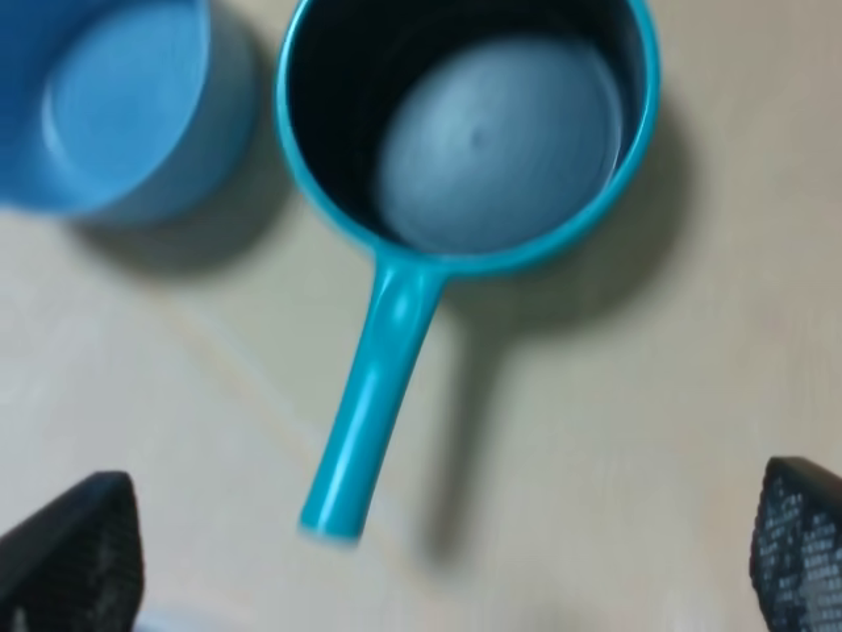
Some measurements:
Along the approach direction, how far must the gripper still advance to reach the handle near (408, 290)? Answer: 0.100 metres
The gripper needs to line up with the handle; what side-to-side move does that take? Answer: left by 0.004 metres
